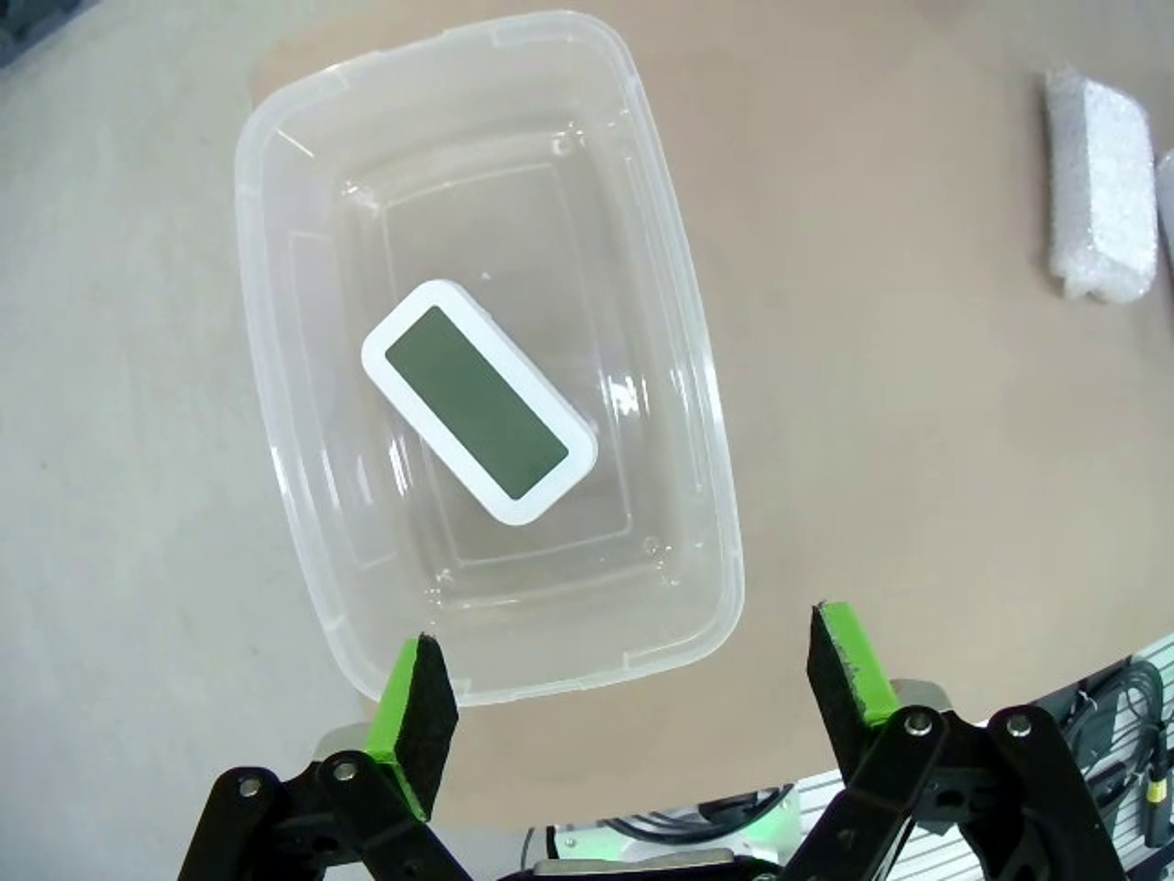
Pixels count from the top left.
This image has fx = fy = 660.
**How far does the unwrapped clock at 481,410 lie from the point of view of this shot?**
35.1 centimeters

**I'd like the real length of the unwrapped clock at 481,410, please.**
13.8 centimeters

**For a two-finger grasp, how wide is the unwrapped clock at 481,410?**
7.2 centimeters

